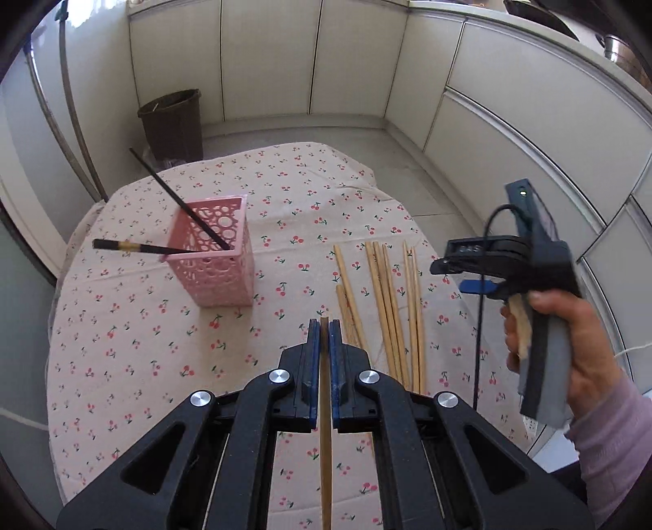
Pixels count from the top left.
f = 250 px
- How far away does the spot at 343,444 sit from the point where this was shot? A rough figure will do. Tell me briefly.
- About 8 inches from the camera.
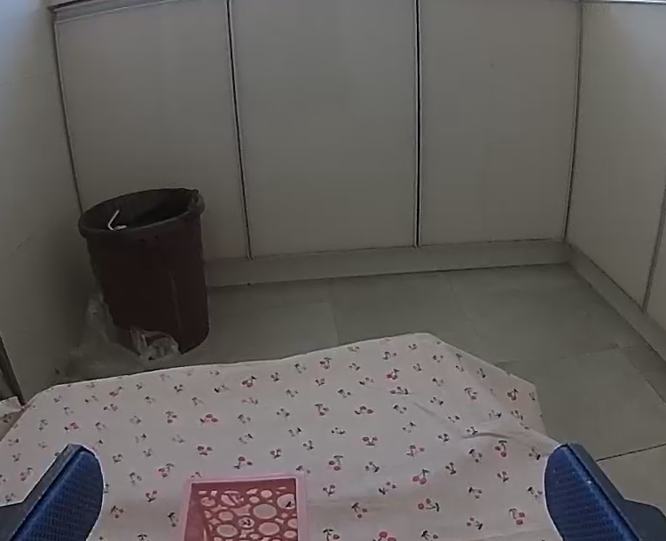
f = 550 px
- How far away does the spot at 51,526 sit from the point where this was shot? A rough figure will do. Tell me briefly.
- About 3 inches from the camera.
